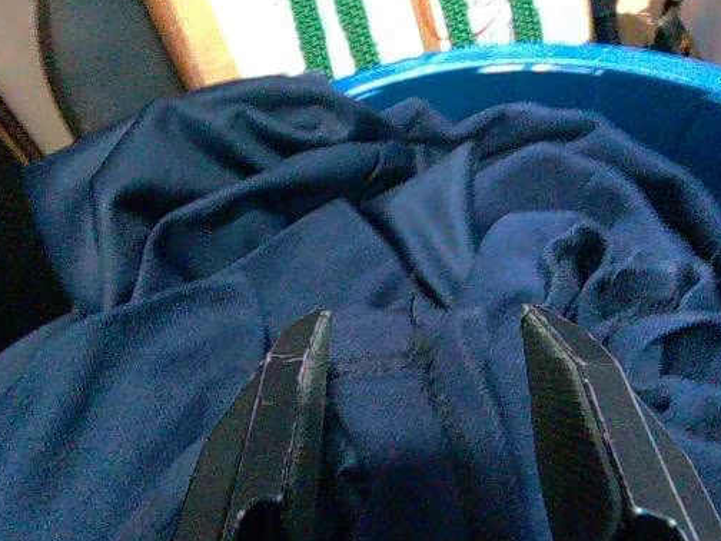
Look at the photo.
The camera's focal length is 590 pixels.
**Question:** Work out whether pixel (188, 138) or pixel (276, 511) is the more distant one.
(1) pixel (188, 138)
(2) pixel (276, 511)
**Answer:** (1)

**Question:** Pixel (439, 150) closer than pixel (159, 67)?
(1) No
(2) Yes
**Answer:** (2)

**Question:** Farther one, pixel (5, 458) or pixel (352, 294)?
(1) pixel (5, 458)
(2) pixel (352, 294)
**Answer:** (2)

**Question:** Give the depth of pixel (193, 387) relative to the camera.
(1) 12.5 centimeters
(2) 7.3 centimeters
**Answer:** (1)

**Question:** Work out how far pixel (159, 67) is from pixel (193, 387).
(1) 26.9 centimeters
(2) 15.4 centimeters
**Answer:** (1)

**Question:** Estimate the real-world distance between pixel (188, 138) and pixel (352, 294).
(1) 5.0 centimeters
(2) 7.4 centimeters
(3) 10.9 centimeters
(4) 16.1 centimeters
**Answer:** (2)

